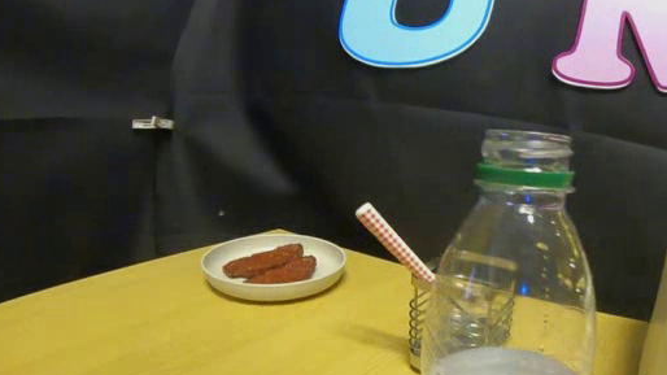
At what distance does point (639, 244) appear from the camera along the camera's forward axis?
1.473 ft

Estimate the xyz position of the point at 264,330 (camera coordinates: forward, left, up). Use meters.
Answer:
(0.443, 0.087, -0.167)

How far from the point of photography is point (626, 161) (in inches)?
17.96

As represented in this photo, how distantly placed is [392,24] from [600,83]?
1.220 ft

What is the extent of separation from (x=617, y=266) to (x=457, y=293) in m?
0.501

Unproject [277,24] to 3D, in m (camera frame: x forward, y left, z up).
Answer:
(0.898, 0.166, 0.408)

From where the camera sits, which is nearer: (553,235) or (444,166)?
(553,235)

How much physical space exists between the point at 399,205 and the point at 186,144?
2.146 feet

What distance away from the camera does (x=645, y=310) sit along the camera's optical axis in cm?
44.4

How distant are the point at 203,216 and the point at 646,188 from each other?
1012 millimetres

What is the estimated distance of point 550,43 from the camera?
1.701 ft

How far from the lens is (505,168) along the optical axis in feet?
0.373

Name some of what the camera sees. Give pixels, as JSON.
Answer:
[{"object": "clear plastic bottle", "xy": [508, 356]}, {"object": "glass cup", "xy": [417, 319]}, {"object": "red-and-white striped straw", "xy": [395, 241]}]

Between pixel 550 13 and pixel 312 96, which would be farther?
pixel 312 96

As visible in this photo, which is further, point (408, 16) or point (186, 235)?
point (186, 235)

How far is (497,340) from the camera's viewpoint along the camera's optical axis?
10.5cm

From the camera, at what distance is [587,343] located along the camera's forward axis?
10.1 centimetres

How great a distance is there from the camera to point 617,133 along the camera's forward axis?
1.520ft
